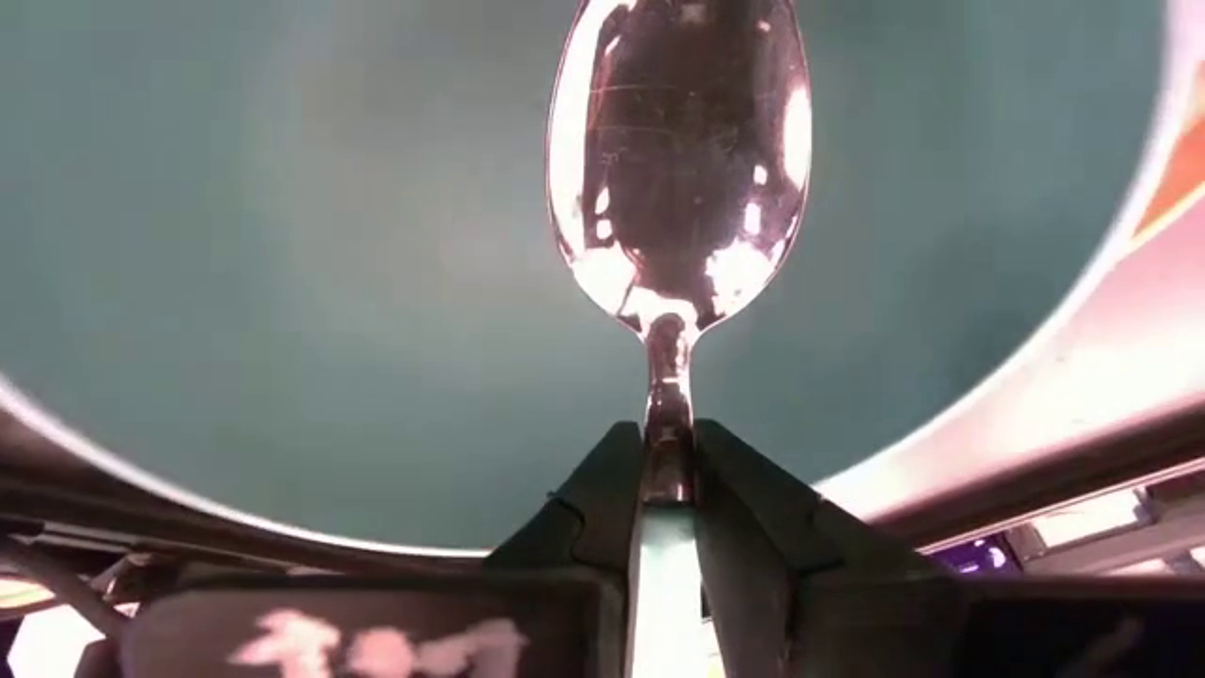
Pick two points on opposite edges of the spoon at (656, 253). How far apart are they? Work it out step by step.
Actual span: about 3.7 cm
Opposite edges: (562, 253), (786, 253)
Span in the image = 786 - 562 = 224 px
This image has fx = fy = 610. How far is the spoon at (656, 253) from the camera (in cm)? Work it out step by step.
Depth = focal length * actual span / span in the image = 610 * 3.7 / 224 = 10.1 cm
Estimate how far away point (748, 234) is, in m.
0.10
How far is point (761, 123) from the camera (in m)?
0.10
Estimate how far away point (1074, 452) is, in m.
0.38
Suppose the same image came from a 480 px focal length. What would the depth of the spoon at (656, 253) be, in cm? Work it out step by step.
Depth = focal length * actual span / span in the image = 480 * 3.7 / 224 = 7.9 cm
